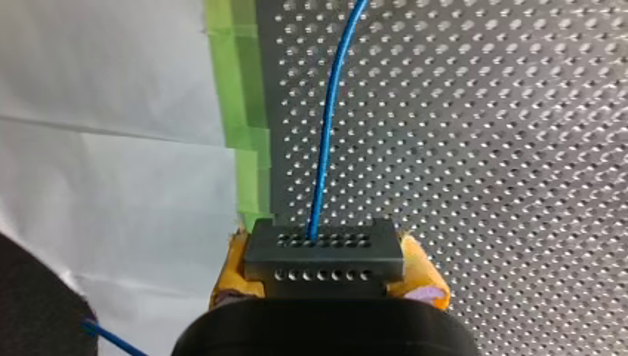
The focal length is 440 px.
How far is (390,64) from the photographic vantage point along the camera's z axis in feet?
1.378

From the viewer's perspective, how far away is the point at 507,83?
0.408 m

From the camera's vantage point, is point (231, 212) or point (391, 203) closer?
point (391, 203)

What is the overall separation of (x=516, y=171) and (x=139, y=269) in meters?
0.503

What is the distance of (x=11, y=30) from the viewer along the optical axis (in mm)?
486

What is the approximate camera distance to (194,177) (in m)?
0.526

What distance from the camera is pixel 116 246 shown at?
62.2 cm

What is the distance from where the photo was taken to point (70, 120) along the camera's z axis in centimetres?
53.3

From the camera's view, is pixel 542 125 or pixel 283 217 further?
pixel 283 217

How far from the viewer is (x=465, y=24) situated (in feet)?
1.288

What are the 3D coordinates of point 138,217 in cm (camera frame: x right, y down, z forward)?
(-23.1, 3.5, 58.1)

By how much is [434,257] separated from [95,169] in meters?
0.423

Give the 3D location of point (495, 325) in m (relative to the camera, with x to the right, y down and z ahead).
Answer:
(0.217, 0.163, 0.542)

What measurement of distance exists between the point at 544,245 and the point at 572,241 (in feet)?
0.089

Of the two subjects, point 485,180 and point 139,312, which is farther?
point 139,312

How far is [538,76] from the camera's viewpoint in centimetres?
40.1

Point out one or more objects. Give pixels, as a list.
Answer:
- blue cable [328, 126]
- black connector [323, 251]

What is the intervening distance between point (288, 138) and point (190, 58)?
128 mm
